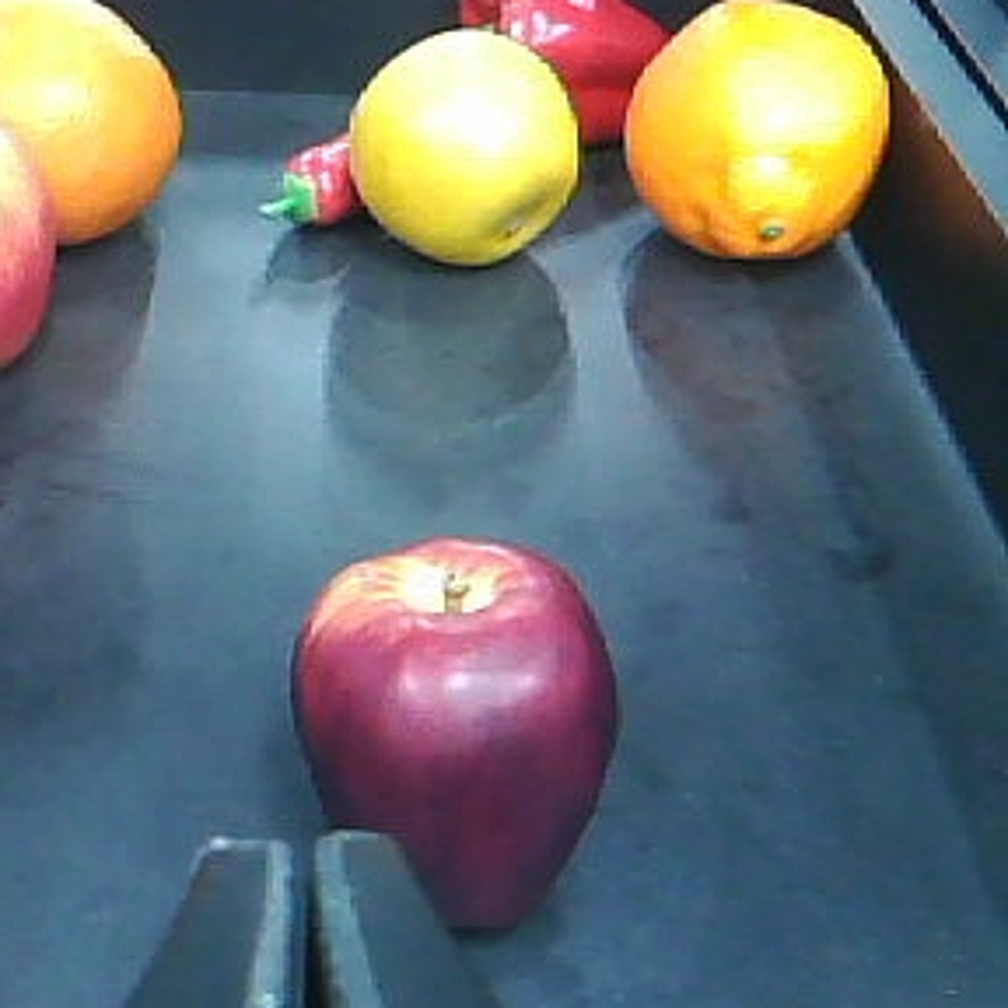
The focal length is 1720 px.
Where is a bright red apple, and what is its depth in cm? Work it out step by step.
Position in the image: (453, 670)
Edges: (410, 548), (521, 917)
Apparent span = sqrt((521 - 410)^2 + (917 - 548)^2) = 385 px
Actual span: about 8.7 cm
Distance from the camera = focal length * actual span / apparent span = 1720 * 8.7 / 385 = 38.9 cm
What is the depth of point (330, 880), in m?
0.11
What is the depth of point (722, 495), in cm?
52.6
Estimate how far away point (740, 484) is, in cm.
53.0
